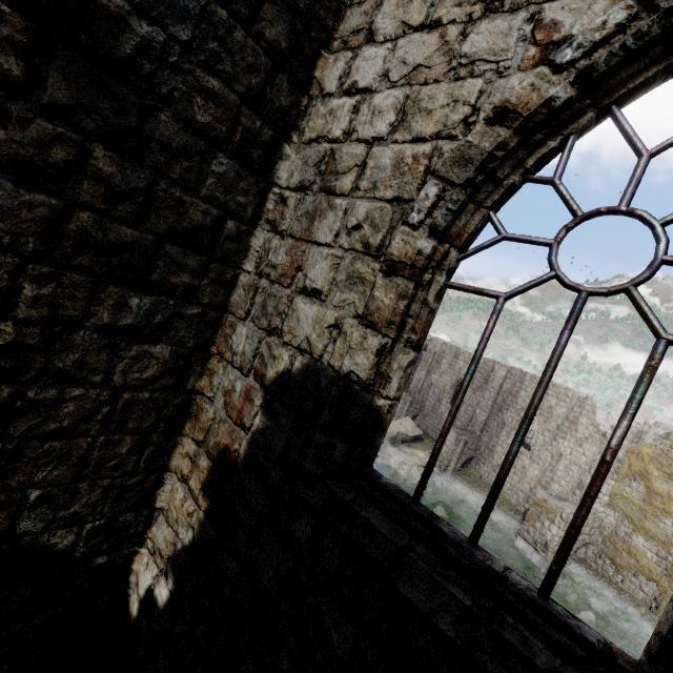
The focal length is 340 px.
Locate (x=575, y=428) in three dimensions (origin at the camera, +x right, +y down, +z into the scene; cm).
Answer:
(1663, 640, 2339)

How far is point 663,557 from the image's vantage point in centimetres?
1777

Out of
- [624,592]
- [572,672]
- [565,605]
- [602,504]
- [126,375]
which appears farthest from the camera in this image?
[602,504]

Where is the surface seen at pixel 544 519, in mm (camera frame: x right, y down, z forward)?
(12537, 11077, 20312)

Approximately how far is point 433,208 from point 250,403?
2.02m

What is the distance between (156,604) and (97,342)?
2.51m

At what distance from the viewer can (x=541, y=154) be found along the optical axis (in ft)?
6.35

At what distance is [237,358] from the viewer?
3.03 m

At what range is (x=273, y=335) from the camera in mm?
2785

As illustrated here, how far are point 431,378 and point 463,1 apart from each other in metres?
37.4

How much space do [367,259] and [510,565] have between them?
23813 mm

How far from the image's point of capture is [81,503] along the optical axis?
2801mm

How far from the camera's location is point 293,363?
260 cm

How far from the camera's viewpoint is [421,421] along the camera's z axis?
3712cm

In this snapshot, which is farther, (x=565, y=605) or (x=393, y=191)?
(x=565, y=605)

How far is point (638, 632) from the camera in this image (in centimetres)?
1612

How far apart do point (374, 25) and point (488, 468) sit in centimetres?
3144

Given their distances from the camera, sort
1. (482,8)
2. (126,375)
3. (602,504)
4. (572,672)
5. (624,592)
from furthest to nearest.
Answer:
(602,504)
(624,592)
(126,375)
(482,8)
(572,672)

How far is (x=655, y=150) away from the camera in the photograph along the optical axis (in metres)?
1.66

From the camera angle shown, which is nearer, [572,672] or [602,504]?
[572,672]

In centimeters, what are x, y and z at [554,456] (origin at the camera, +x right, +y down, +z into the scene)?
(1556, 859, 2400)

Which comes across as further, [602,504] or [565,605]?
[602,504]

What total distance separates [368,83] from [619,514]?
26.9 m
